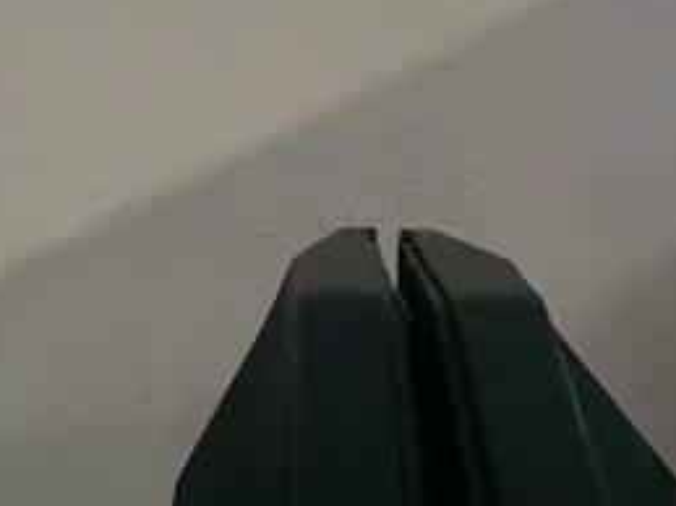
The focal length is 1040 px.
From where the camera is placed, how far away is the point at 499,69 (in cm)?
30.6

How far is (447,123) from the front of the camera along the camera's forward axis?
0.28 metres

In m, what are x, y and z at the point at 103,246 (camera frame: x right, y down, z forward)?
(-0.056, -0.002, 0.246)

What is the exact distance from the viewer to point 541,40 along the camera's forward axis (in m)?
0.32

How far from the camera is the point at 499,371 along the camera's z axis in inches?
2.77

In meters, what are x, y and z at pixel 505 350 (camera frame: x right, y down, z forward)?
(0.012, 0.007, 0.072)

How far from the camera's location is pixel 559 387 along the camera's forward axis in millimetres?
70

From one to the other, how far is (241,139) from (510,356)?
214 millimetres

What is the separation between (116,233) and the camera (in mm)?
250

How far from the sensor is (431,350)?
75mm

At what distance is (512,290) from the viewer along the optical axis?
7.9 cm

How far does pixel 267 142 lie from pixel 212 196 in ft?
0.09

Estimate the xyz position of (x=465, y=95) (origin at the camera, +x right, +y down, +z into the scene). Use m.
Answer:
(0.036, -0.045, 0.295)

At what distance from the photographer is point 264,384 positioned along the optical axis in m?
0.07
